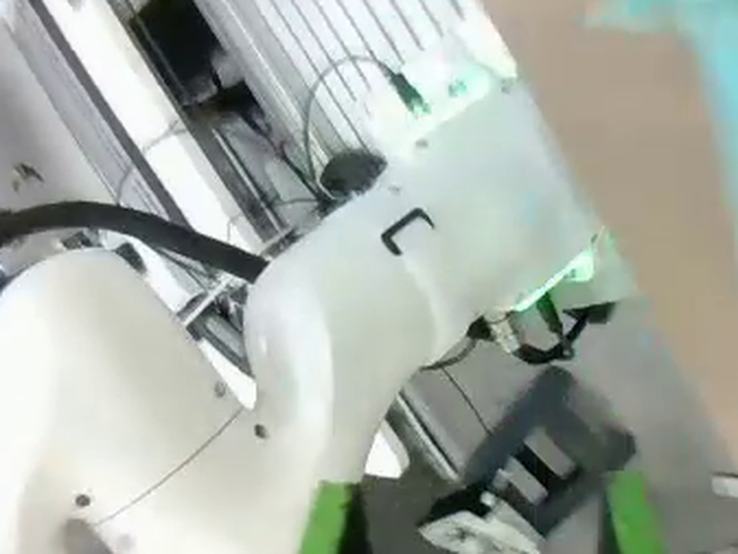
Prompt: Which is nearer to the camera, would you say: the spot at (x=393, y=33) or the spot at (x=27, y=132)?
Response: The spot at (x=393, y=33)

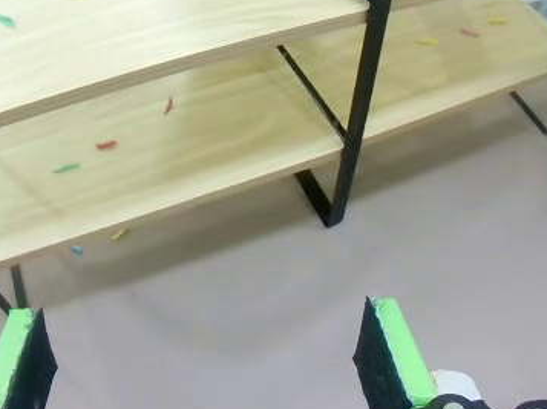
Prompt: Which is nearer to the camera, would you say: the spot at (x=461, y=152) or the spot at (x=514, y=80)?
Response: The spot at (x=514, y=80)

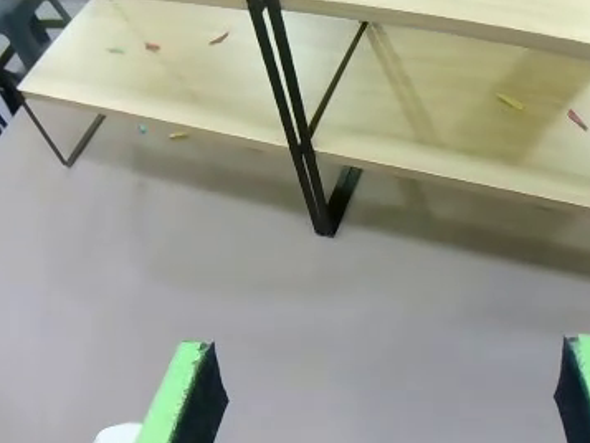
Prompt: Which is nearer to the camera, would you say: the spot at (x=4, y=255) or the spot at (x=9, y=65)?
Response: The spot at (x=4, y=255)

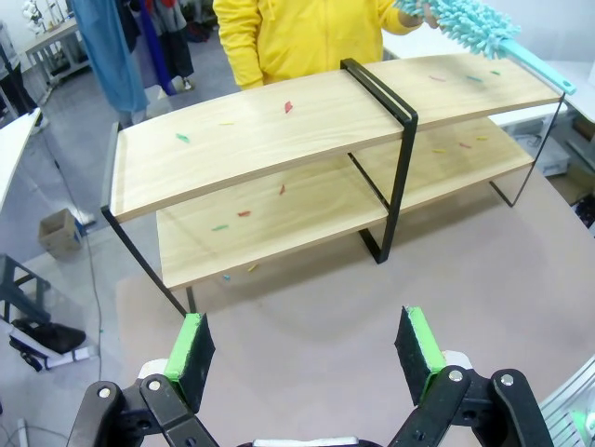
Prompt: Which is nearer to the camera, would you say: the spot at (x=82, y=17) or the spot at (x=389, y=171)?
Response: The spot at (x=389, y=171)

